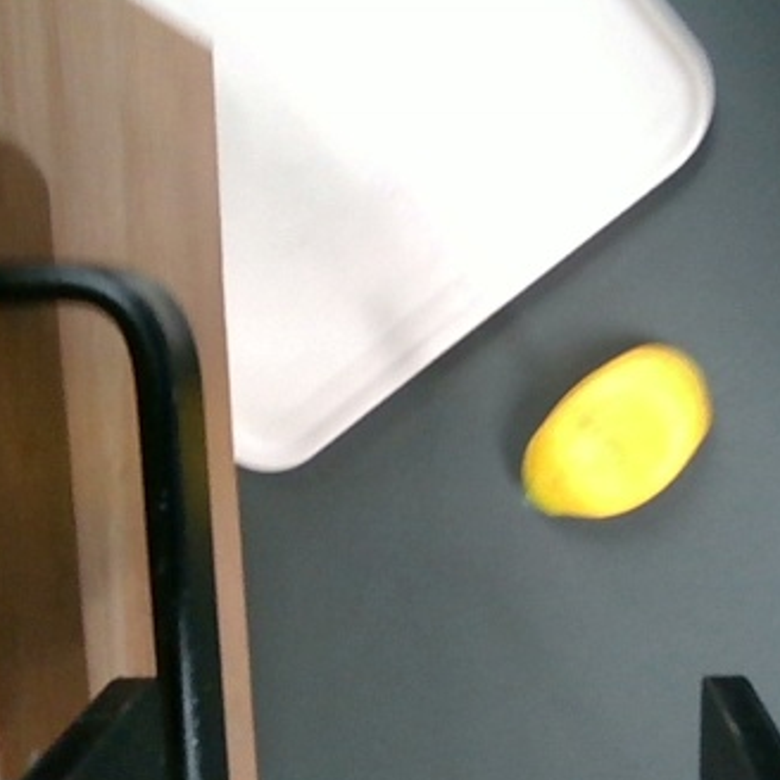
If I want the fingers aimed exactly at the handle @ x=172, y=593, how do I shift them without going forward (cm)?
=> 4.2 cm left, then 1.7 cm up.
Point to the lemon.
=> x=614, y=429
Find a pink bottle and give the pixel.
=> No pink bottle in view, so I can't say.
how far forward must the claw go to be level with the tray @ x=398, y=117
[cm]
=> About 26.7 cm.
